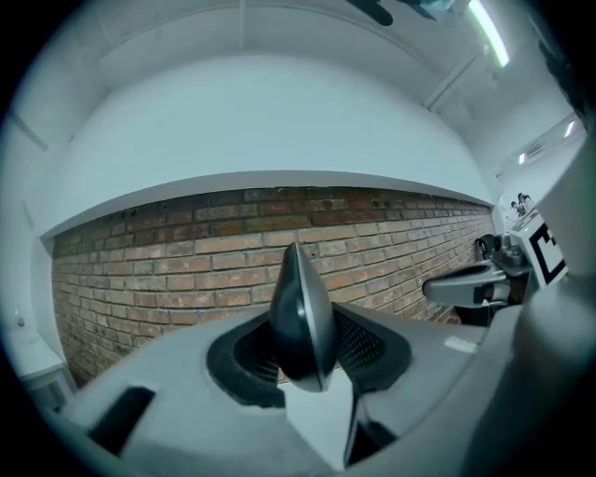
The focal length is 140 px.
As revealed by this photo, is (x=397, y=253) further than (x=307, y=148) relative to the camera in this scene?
Yes

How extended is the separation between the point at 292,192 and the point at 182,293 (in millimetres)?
536

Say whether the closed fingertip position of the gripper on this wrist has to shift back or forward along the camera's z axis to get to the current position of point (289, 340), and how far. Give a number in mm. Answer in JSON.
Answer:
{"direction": "back", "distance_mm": 44}

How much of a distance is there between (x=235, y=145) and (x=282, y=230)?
31.6cm

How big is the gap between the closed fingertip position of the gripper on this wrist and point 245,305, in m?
0.385

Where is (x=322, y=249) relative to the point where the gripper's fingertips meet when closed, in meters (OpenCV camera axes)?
(0.072, -0.011, 0.387)

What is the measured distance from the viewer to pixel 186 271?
38.8 centimetres

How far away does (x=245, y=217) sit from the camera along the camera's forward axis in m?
0.468

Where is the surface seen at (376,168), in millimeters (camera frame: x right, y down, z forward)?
(285, -260, 458)

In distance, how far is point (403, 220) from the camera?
61.3cm

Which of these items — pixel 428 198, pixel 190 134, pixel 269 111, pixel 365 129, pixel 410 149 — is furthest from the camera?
pixel 428 198

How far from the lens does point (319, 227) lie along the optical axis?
51.3 centimetres

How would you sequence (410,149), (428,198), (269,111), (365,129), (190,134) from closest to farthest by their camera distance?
1. (190,134)
2. (269,111)
3. (365,129)
4. (410,149)
5. (428,198)

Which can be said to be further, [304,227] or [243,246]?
[304,227]

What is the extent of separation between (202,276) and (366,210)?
0.680m

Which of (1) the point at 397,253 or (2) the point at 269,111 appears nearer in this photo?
(2) the point at 269,111

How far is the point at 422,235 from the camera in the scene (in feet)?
2.047

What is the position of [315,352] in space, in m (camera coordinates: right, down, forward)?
(0.008, 0.062, 0.063)

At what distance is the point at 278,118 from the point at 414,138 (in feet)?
2.819

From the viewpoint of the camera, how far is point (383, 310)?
48.6 centimetres

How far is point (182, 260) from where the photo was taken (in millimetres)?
393

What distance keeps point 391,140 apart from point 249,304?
94.1cm

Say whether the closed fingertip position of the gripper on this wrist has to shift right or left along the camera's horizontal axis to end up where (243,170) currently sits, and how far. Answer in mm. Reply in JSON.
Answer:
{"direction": "left", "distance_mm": 165}

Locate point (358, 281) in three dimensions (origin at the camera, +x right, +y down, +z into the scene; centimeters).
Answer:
(21.7, 16.7, 49.4)

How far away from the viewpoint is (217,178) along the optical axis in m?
0.353

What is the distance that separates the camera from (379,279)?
515 millimetres

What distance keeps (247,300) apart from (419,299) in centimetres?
77.0
